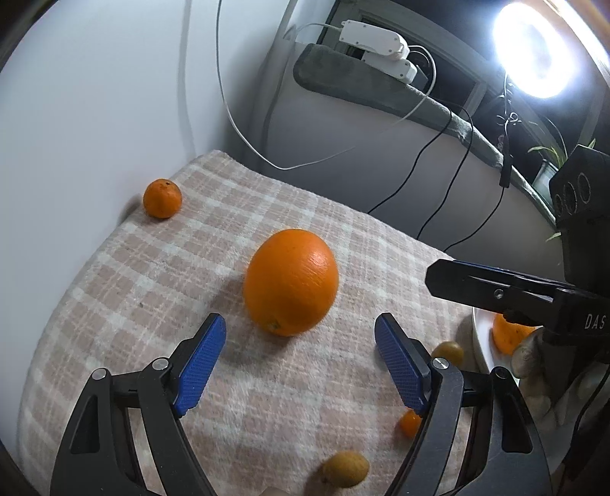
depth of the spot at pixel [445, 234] 44.3 centimetres
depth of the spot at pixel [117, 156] 13.5 centimetres
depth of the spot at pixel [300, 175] 44.5 centimetres
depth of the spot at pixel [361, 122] 34.9 centimetres
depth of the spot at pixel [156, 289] 15.0 centimetres
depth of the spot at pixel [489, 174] 33.0 centimetres
